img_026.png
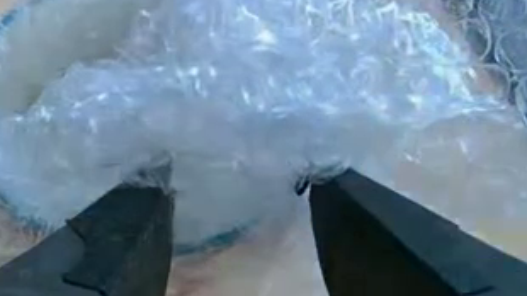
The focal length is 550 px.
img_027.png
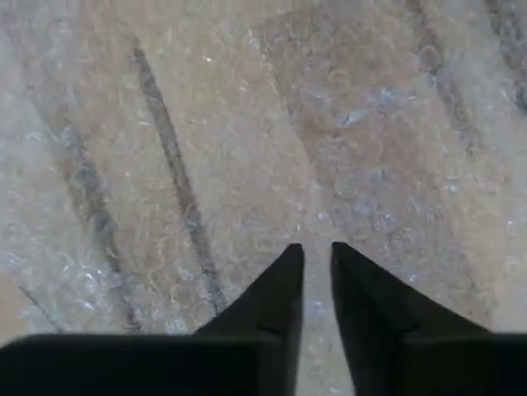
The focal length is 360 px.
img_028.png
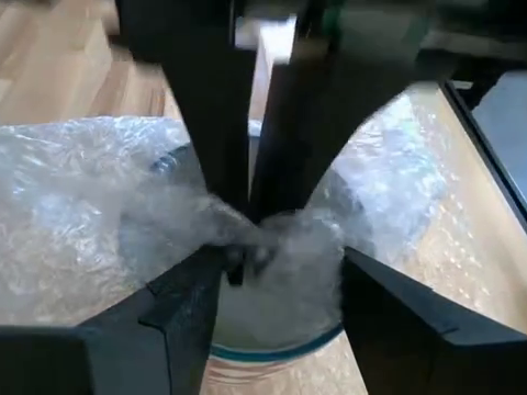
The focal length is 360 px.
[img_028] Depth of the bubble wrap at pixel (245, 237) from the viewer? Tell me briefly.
10.2 centimetres from the camera.
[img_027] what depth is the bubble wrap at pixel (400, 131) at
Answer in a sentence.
It's roughly 14.1 centimetres from the lens.
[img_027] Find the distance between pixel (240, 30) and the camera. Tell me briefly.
14.5 centimetres or so.
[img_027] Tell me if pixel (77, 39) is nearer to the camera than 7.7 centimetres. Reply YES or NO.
NO.
